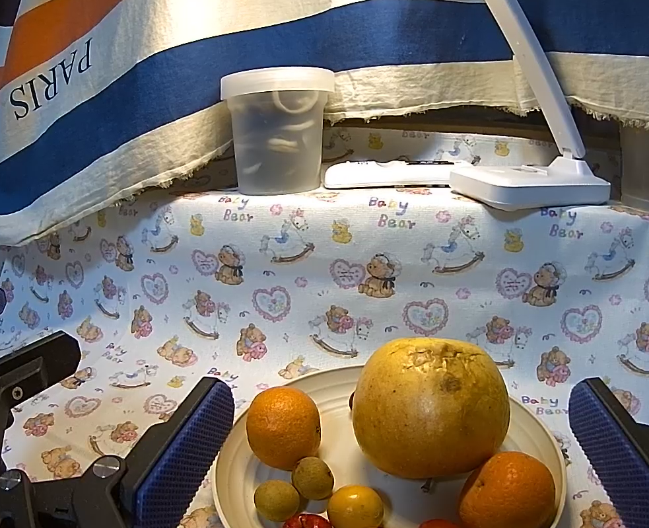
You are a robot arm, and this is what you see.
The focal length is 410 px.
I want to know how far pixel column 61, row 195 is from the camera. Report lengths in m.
About 0.342 metres.
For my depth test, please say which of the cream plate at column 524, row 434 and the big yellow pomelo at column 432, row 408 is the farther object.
Farther: the cream plate
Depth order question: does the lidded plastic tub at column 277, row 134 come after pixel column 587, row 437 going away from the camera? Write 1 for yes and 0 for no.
1
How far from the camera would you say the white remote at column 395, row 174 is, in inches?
Looks like 13.6 inches.
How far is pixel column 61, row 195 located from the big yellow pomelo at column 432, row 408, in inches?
The distance is about 15.0 inches.
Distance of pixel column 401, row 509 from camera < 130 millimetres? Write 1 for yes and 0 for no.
0
